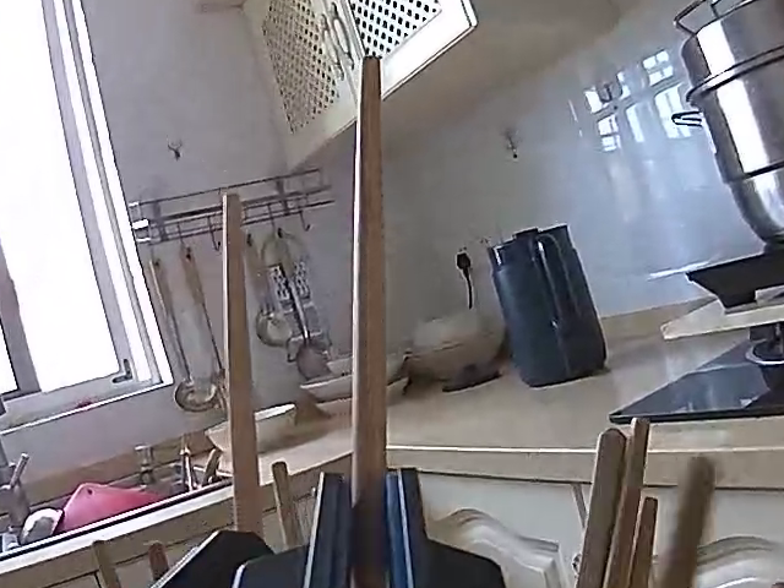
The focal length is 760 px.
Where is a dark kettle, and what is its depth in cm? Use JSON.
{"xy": [557, 344], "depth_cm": 106.1}
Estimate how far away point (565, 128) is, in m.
1.359
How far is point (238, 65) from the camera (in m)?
1.652
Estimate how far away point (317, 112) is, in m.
1.487
